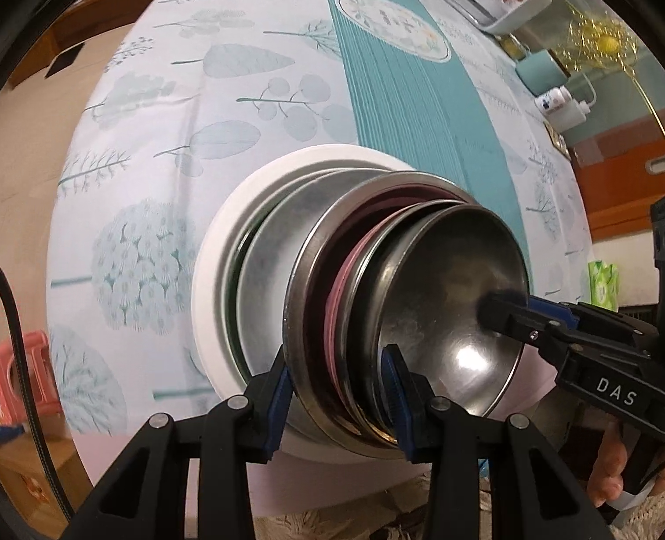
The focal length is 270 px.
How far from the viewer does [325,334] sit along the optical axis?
100mm

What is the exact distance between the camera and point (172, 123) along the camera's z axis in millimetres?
159

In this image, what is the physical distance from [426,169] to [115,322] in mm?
278

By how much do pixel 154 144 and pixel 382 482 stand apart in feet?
1.064

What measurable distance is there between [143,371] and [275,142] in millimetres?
185

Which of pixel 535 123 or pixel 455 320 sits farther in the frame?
pixel 535 123

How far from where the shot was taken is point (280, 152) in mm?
184

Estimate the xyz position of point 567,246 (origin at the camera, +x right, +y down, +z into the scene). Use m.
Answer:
(0.406, -0.049, 0.334)

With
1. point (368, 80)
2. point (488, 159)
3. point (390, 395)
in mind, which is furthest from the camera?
point (488, 159)

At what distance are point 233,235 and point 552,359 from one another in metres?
0.181

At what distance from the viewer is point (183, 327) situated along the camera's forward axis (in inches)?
5.76

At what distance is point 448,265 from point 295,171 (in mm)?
110

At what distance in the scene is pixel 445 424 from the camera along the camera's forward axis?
0.207ft

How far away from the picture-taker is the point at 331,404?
0.101 meters

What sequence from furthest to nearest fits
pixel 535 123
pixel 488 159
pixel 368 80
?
pixel 535 123 → pixel 488 159 → pixel 368 80

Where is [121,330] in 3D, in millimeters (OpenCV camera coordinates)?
(-136, 37, 131)

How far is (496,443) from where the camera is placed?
58 millimetres

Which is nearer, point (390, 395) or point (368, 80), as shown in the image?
point (390, 395)

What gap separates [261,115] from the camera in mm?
184

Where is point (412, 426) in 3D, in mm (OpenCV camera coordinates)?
(23, 46, 67)

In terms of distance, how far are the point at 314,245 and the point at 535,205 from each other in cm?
36.9

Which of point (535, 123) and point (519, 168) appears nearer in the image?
point (519, 168)

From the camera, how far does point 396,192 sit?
12.2 centimetres
